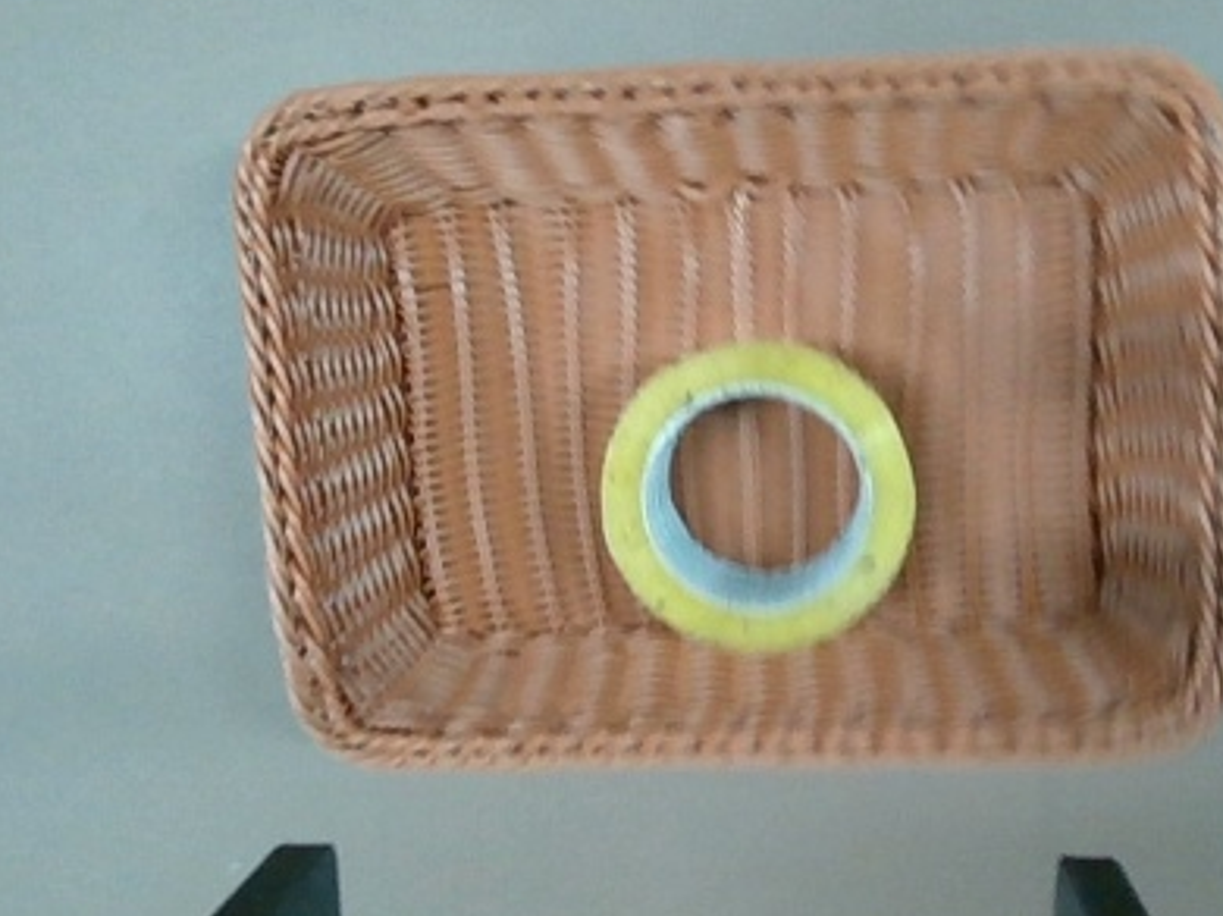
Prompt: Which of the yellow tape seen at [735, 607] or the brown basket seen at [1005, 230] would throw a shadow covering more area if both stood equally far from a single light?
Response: the brown basket

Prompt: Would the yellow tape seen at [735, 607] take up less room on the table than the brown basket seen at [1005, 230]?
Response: yes

